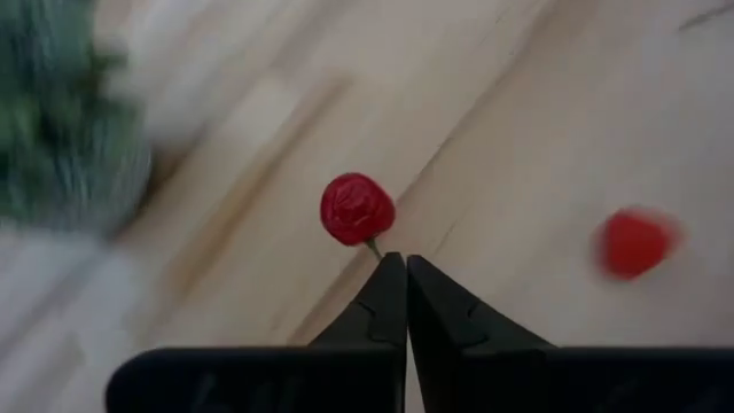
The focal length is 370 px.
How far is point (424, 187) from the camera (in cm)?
19.4
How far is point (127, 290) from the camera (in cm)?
22.8
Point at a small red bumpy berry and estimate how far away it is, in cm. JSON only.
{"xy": [638, 240], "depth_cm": 14.7}
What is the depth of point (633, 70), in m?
0.182
